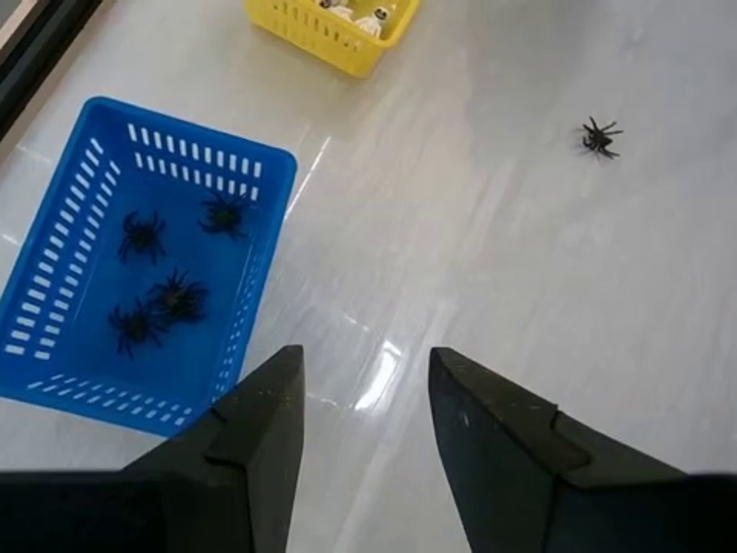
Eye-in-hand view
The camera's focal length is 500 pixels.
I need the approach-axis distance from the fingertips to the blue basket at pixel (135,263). Estimated 181 mm.
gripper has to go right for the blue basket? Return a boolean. False
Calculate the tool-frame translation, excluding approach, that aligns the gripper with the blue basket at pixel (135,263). Move the gripper 121 mm to the left and 34 mm down.
